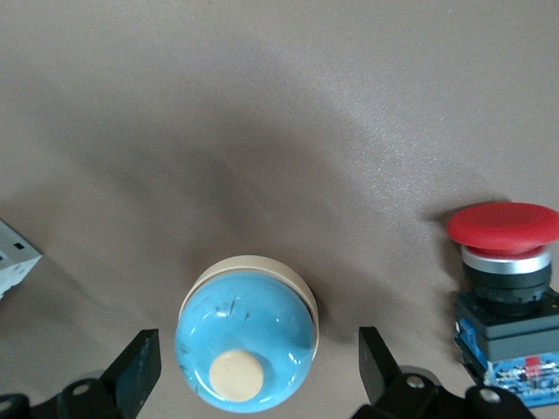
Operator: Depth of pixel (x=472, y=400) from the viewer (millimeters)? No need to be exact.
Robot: Looks like 94 mm.
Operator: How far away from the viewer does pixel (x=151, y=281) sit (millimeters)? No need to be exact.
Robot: Pixel (x=151, y=281) sits about 160 mm away.
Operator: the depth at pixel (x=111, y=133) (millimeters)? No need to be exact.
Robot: About 146 mm.
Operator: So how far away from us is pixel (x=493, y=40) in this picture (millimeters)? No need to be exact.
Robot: The camera is 132 mm from pixel (x=493, y=40).
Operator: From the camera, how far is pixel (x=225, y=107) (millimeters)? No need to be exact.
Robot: Around 142 mm.
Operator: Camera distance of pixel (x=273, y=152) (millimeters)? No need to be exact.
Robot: 145 mm or so.
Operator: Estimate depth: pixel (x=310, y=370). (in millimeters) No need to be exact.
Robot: Pixel (x=310, y=370) sits about 165 mm away.
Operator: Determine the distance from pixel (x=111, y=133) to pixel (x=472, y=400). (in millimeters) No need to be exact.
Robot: About 163 mm, straight-line.
